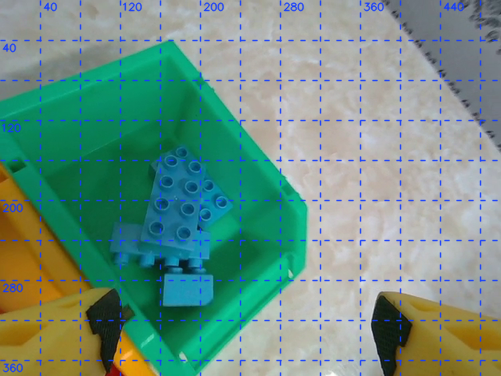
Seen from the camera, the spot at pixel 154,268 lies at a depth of 0.22 m.
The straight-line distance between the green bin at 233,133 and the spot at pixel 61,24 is 0.20 m.
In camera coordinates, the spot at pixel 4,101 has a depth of 0.16 m.
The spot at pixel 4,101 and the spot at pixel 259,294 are 0.18 m apart.
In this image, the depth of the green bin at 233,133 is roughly 0.20 m.
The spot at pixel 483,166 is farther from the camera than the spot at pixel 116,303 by 0.31 m.
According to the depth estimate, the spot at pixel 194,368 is 0.18 m from the camera.
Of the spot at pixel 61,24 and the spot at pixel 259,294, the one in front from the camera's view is the spot at pixel 259,294.
